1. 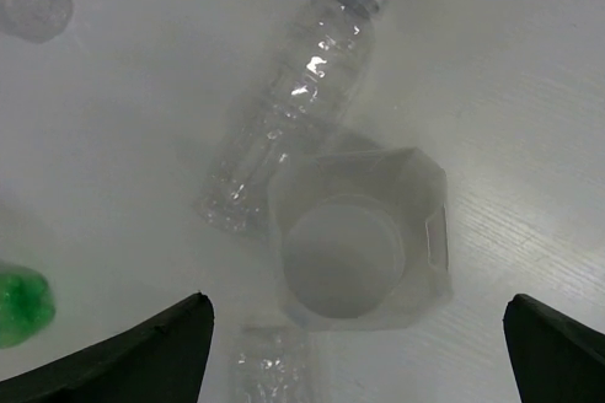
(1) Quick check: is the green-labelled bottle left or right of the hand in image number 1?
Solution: Left
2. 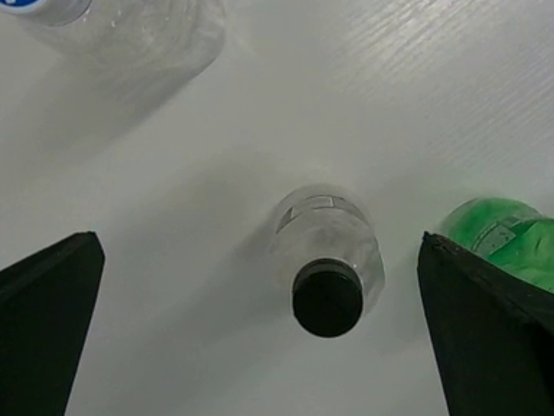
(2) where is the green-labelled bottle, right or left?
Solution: Right
